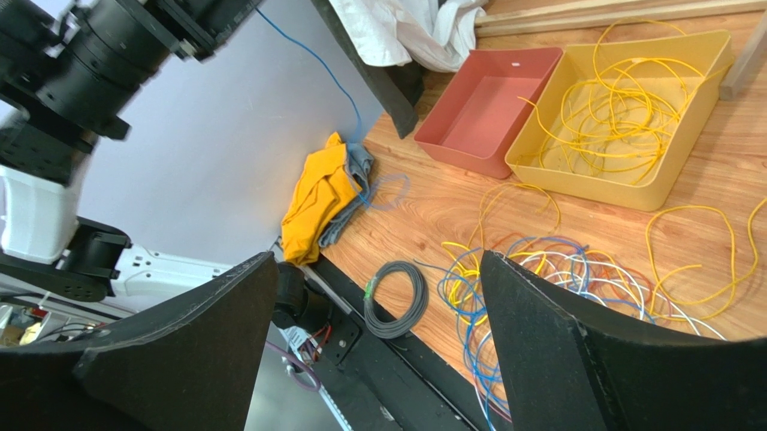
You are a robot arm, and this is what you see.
Going 15 inches along the direction the fingers point: short of the yellow bin at (627, 192) still?
(1) Yes (2) No
(2) No
Is the yellow bin at (627, 192) on the left or right of the gripper as seen in the photo?
(1) left (2) right
(2) right
